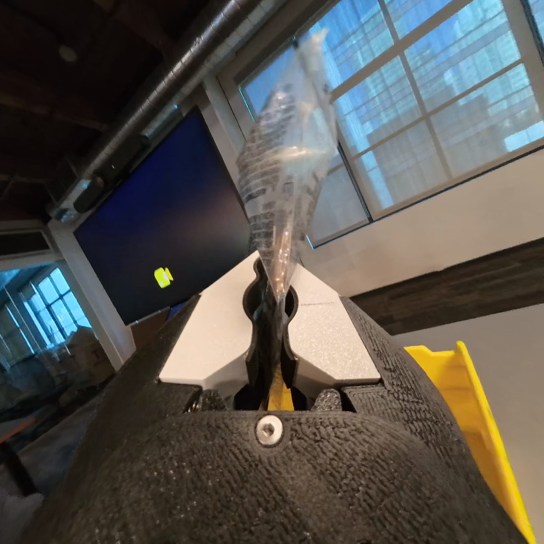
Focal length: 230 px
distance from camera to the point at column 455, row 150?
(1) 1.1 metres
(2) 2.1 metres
2

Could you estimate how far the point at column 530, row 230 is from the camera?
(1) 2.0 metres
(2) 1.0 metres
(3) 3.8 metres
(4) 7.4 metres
1

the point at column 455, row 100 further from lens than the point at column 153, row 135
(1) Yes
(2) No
2

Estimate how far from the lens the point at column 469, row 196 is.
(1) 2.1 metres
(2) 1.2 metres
1

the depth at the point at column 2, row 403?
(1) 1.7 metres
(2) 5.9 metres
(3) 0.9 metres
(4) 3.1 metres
4

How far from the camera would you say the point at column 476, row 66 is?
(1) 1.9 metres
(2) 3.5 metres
1

